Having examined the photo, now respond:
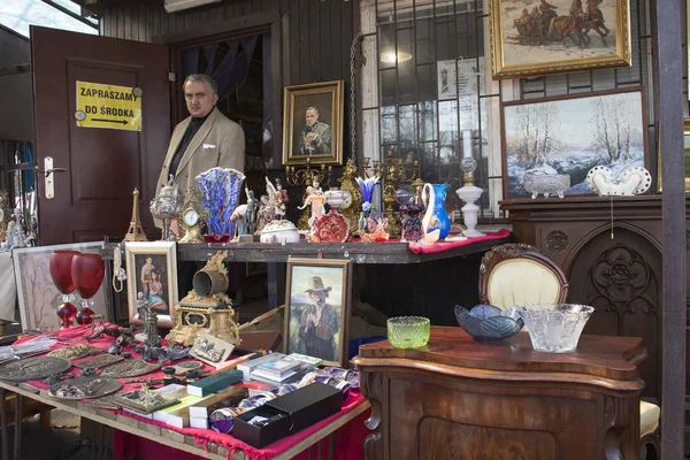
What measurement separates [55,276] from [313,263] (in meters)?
1.41

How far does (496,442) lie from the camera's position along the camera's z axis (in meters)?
1.29

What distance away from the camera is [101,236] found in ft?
15.2

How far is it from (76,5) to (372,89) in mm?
3336

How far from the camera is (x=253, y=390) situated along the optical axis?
69.5 inches

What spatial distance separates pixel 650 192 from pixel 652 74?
0.73m

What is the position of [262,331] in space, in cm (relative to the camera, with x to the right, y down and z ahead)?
(-35, 43, 240)

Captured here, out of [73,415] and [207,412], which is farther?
[73,415]

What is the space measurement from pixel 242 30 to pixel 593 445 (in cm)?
429

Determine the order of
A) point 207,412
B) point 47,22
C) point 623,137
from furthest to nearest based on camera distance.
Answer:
1. point 47,22
2. point 623,137
3. point 207,412

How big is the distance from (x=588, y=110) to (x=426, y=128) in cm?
104

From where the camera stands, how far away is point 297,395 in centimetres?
160

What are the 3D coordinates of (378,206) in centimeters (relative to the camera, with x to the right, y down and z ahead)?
(24, -17, 406)

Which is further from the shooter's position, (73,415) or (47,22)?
(47,22)

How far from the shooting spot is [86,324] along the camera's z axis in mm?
2809

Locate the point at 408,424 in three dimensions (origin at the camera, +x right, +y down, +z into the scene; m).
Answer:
(0.16, 0.48, 1.40)

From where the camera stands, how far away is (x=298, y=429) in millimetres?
1482

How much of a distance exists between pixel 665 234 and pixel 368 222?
1.83m

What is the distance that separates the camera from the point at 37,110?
4.30 metres

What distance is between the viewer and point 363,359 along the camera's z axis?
1.45 metres

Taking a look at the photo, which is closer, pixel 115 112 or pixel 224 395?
pixel 224 395

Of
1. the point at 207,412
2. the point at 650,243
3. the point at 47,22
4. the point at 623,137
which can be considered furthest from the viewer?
the point at 47,22

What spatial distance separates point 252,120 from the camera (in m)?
6.49
